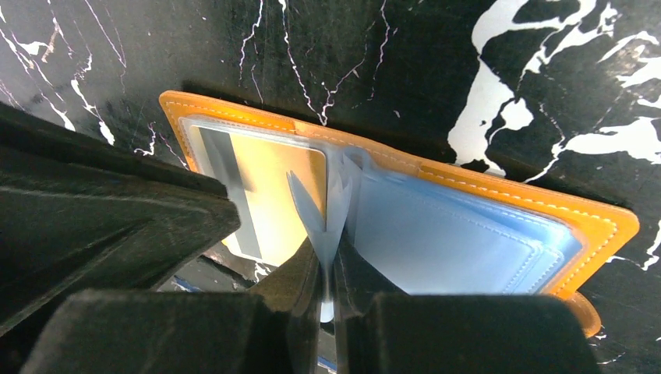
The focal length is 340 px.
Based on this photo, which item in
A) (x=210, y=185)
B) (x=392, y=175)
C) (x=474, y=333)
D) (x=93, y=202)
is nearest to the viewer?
(x=474, y=333)

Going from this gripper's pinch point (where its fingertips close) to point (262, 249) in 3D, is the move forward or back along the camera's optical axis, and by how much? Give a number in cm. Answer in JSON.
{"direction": "forward", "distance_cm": 3.0}

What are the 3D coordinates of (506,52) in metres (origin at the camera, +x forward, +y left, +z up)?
(0.076, -0.040, 0.031)

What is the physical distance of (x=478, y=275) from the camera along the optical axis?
125mm

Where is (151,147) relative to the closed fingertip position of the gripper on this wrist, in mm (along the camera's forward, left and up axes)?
(21, 89, 41)

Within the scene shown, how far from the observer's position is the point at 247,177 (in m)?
0.142

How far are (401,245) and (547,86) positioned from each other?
0.243 ft

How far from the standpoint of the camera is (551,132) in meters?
0.084

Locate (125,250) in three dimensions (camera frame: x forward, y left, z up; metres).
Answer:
(0.103, 0.063, -0.018)

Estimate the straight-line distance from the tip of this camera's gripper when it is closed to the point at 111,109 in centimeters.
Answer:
12.0

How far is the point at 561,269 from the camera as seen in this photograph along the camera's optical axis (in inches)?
4.24

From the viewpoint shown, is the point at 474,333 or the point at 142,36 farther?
the point at 142,36

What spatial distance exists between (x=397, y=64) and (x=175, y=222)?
0.085m

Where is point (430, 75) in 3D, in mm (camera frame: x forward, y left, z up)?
(87, -26, 30)

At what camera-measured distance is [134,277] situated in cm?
11.1

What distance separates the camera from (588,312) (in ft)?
0.393

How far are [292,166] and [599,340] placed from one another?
13.5cm

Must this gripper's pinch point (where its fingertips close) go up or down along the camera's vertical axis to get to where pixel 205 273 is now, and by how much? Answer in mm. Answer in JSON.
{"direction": "down", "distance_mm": 50}

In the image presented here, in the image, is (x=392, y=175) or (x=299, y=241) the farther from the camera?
(x=299, y=241)

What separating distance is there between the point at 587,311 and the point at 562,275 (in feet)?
0.080

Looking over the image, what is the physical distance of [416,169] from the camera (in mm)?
108

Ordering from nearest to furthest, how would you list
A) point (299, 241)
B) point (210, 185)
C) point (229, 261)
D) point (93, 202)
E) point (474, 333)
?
point (474, 333)
point (93, 202)
point (210, 185)
point (299, 241)
point (229, 261)

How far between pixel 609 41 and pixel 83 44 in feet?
0.573

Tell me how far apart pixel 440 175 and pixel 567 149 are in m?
0.034

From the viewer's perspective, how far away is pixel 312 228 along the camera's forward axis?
0.136 metres

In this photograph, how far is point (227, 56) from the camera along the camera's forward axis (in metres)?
0.110
